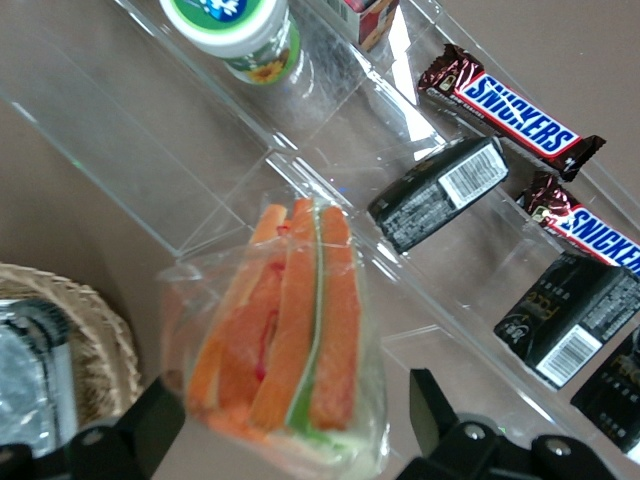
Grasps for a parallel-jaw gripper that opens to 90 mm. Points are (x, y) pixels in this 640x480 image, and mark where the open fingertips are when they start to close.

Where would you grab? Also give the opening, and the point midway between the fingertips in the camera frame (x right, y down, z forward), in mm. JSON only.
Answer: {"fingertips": [[401, 156], [455, 227]], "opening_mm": 53, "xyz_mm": [61, -28, 227]}

